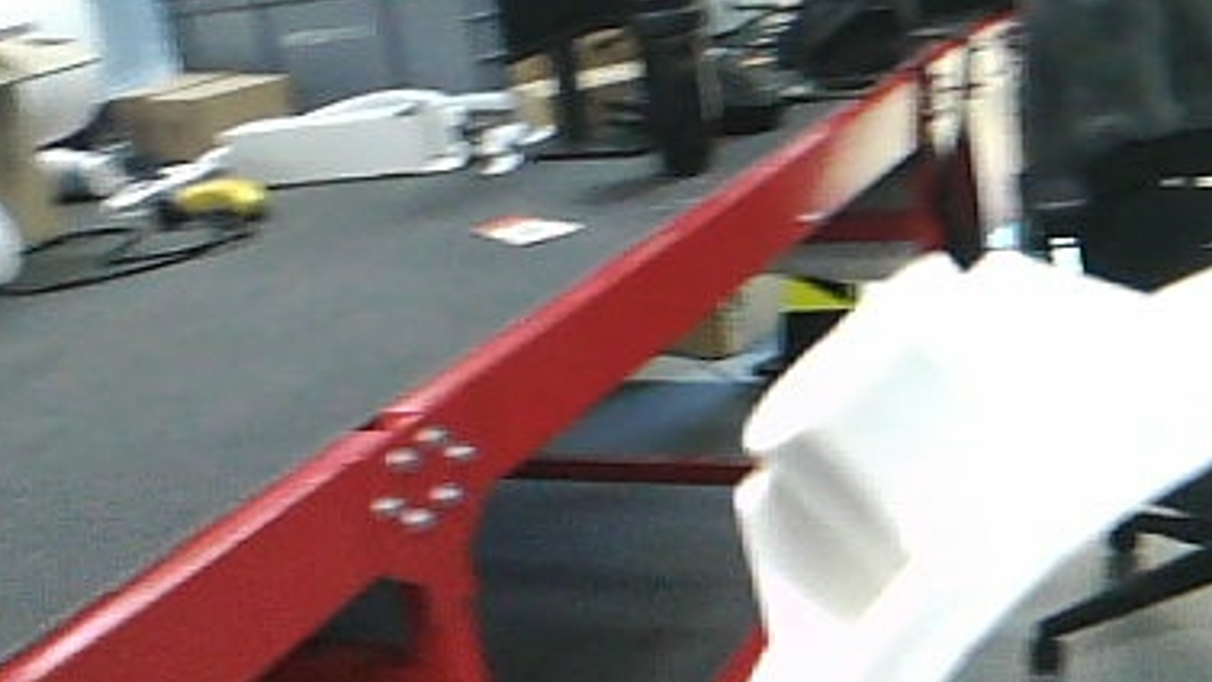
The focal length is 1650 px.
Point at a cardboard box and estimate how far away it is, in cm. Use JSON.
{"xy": [171, 120], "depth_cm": 236.9}
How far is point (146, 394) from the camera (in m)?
1.376
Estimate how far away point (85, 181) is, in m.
2.211
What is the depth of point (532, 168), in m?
2.043
